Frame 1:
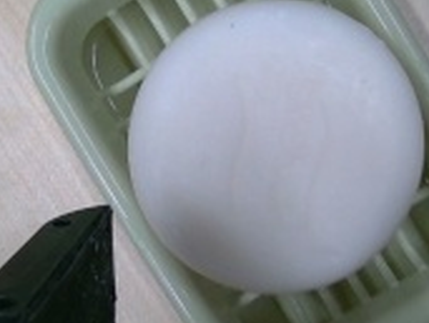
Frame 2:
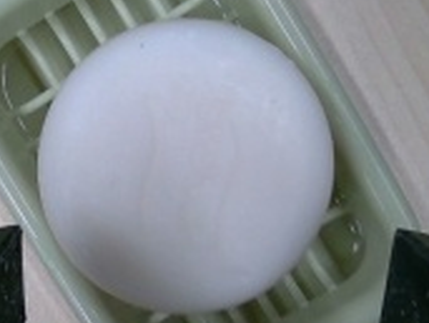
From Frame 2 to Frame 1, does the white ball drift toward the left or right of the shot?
right
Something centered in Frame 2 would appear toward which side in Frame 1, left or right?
right
